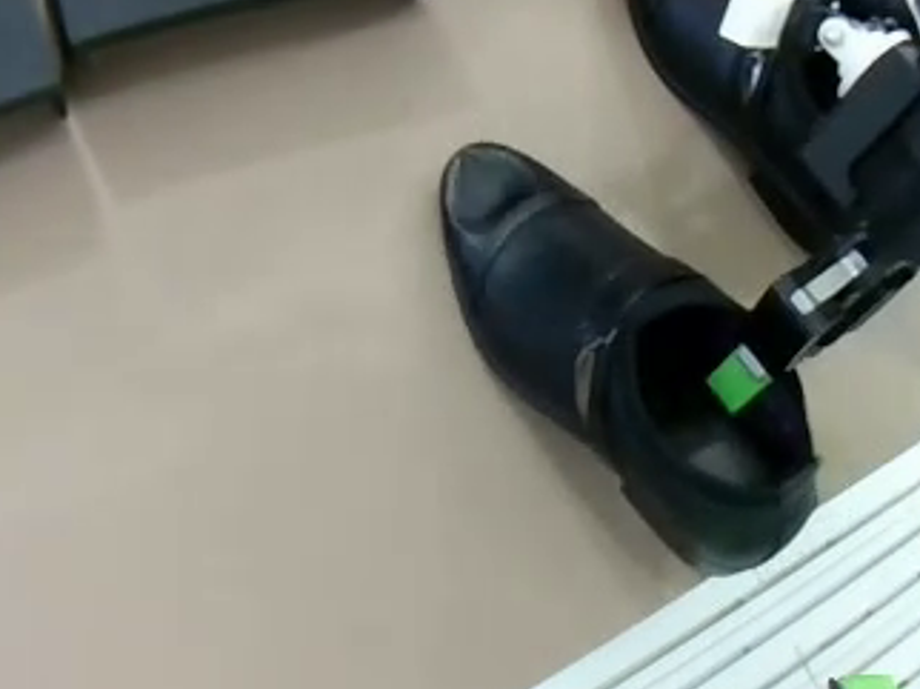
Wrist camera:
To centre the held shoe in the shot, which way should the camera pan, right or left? right
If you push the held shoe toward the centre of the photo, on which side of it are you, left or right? right
